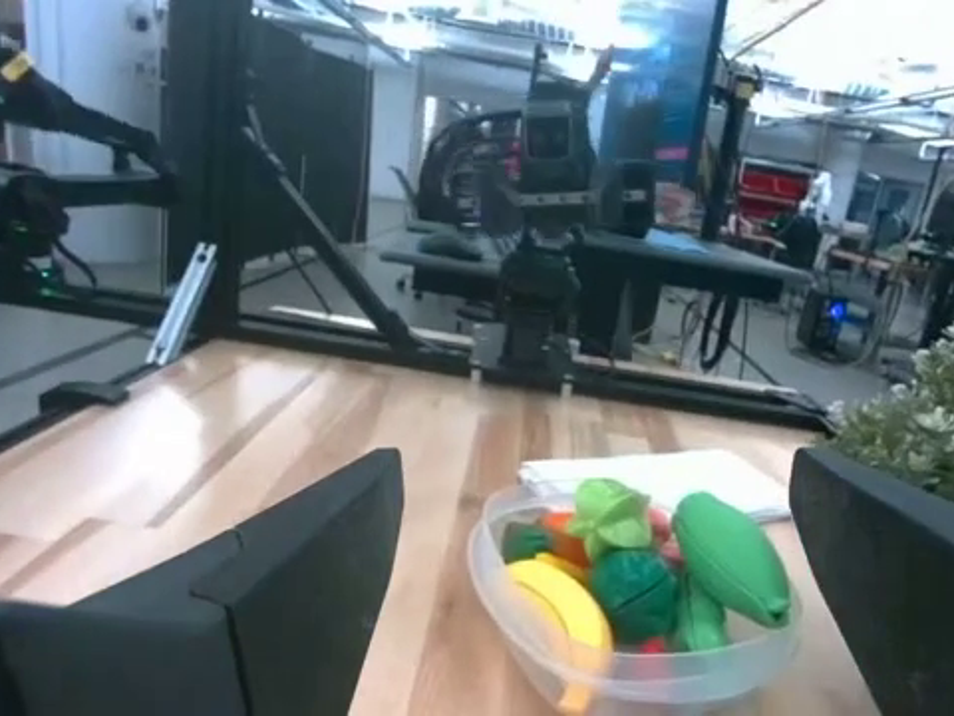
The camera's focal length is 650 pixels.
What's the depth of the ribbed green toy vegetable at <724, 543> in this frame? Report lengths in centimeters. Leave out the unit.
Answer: 36.2
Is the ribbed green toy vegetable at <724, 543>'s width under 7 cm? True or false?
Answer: true
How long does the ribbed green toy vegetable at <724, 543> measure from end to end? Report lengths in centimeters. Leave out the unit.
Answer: 8.2
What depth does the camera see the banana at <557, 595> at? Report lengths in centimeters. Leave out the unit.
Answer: 34.2
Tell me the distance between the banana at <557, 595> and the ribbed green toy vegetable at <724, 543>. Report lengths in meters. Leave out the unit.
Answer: 0.099
